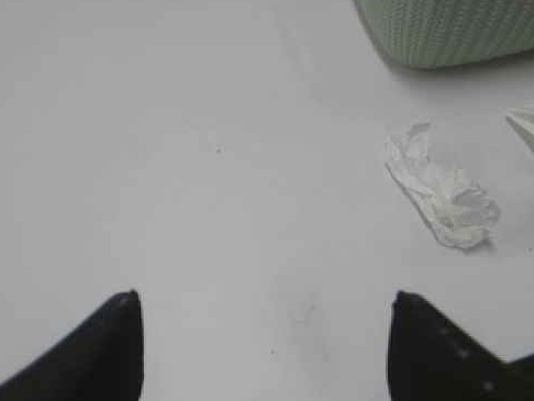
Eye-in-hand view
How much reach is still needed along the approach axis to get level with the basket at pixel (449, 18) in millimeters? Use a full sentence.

Projected onto the approach axis, the distance from the fingertips to the basket at pixel (449, 18) comes to 267 mm.

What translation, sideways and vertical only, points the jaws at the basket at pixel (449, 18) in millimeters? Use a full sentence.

In the plane perpendicular to the gripper's axis, the tool must move to align with the basket at pixel (449, 18) by 122 mm right and 53 mm up.

